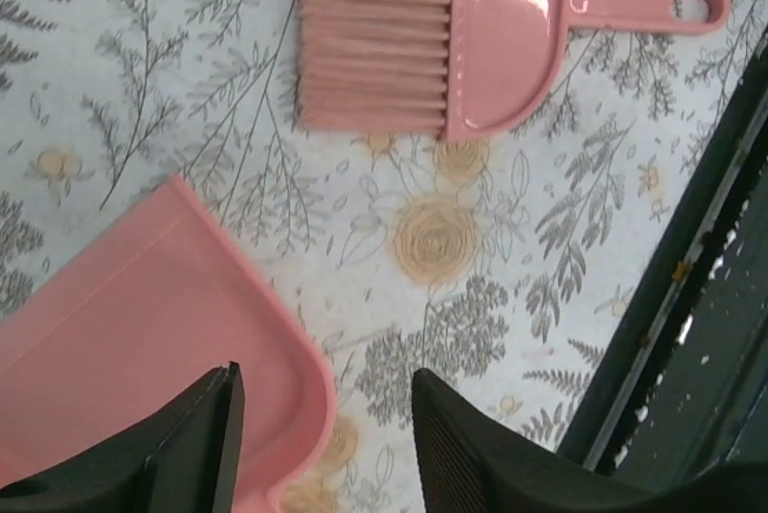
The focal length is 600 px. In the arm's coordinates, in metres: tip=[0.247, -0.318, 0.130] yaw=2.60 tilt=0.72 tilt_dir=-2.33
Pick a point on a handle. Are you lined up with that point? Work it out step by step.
Handle: at (623, 3)
Going straight down, the gripper lands at: (282, 308)
Error right in the picture: about 0.154 m
Error up in the picture: about 0.129 m
Picture right, in the arm's axes = (cos(yaw), sin(yaw)) = (cos(2.60), sin(2.60)) = (-0.857, 0.516)
Picture up, in the arm's axes = (-sin(yaw), cos(yaw)) = (-0.516, -0.857)
Move = error right * picture right + error up * picture up = 0.154 * (-0.857, 0.516) + 0.129 * (-0.516, -0.857) = (-0.199, -0.031) m
Target = tip + move = (0.247, -0.318) + (-0.199, -0.031) = (0.048, -0.349) m
Length of the move = sqrt((-0.199)^2 + (-0.031)^2) = 0.201 m
Lined up (within 0.02 m)? 0.201 >= 0.02, so no
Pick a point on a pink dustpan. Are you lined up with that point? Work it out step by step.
Pink dustpan: at (159, 309)
Going straight down, the gripper lands at: (282, 308)
Error right in the picture: about -0.050 m
Error up in the picture: about -0.003 m
Picture right, in the arm's axes = (cos(yaw), sin(yaw)) = (cos(2.60), sin(2.60)) = (-0.857, 0.516)
Picture up, in the arm's axes = (-sin(yaw), cos(yaw)) = (-0.516, -0.857)
Move = error right * picture right + error up * picture up = -0.050 * (-0.857, 0.516) + (-0.003) * (-0.516, -0.857) = (0.044, -0.023) m
Target = tip + move = (0.247, -0.318) + (0.044, -0.023) = (0.291, -0.341) m
Length of the move = sqrt(0.044^2 + (-0.023)^2) = 0.050 m
Lined up (within 0.02 m)? 0.050 >= 0.02, so no
